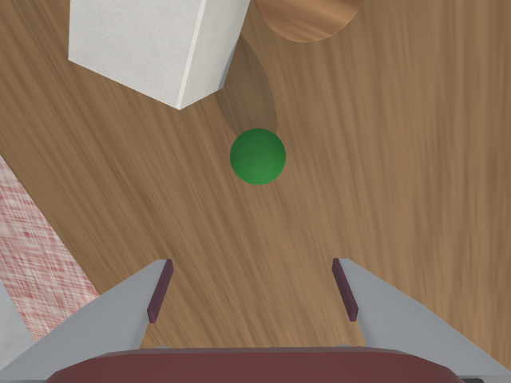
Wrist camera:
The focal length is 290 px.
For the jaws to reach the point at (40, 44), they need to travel 13.7 cm to the left, 7.4 cm up and 12.7 cm forward.
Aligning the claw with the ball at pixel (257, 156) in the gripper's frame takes 0.3 cm to the right and 1.9 cm up.
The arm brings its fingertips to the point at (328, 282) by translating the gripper 6.0 cm to the right, 9.6 cm down and 9.0 cm forward.
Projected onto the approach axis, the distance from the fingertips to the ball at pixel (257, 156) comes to 6.6 cm.
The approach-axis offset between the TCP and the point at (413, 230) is 7.8 cm.
